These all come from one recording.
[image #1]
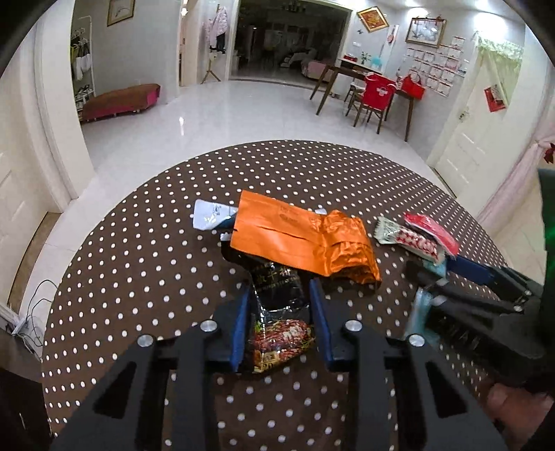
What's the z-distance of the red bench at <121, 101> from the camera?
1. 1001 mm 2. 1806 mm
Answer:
2.
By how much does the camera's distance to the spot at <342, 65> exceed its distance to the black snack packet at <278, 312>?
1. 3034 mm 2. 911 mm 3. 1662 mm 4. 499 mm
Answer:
1.
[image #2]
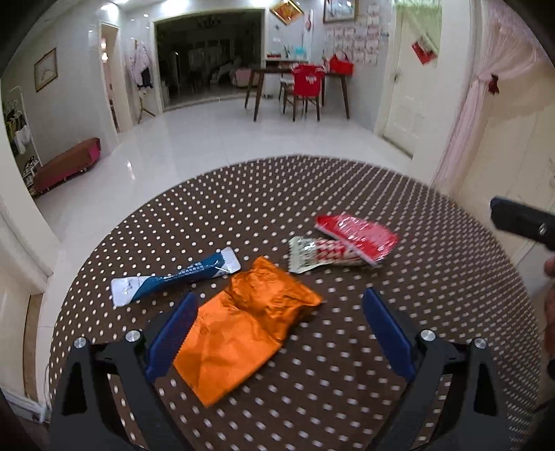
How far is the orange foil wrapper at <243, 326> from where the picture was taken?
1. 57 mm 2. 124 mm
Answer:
2.
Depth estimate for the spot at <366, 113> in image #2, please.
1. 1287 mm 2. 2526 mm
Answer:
2.
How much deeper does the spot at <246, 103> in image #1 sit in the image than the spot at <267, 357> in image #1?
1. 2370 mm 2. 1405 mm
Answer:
1.
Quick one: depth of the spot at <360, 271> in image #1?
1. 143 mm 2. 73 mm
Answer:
1.
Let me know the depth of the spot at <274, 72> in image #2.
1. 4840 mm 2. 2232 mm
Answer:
2.
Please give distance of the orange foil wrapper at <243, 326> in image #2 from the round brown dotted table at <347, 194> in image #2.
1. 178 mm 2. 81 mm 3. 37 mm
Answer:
1.
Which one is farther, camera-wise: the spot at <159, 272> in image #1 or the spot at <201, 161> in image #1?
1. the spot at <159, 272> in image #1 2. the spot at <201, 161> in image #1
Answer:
2.
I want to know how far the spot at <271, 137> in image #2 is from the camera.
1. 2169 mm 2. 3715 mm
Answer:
1.
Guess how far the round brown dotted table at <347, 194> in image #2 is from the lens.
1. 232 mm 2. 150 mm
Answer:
1.
